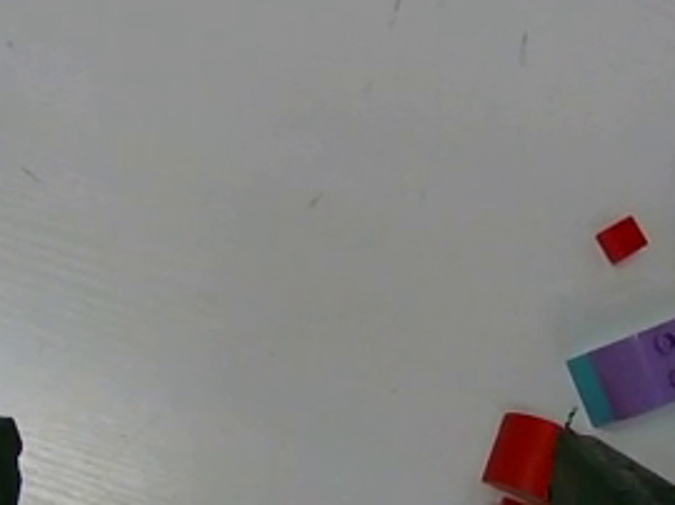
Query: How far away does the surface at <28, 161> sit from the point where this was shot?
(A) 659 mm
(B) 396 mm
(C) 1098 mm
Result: (B)
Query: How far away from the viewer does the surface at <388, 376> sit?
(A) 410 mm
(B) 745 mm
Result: (A)
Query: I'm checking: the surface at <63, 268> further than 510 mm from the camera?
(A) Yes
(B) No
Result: (B)
